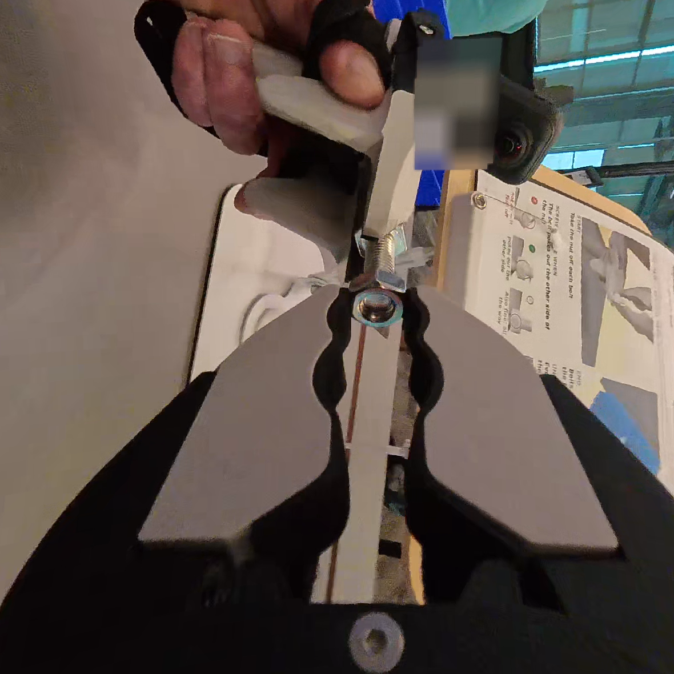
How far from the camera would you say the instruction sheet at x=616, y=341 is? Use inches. The instruction sheet at x=616, y=341 sits about 13.6 inches away.
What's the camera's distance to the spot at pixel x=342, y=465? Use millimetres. Roughly 77 millimetres from the viewpoint.
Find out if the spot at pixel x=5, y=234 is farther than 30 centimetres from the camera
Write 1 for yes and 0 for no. 0
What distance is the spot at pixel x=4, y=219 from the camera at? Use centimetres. It's roughly 21.1 centimetres from the lens.
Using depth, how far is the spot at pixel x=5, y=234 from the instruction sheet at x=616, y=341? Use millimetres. They're about 393 millimetres apart.
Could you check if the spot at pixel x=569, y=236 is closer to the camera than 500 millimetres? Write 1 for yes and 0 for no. 1
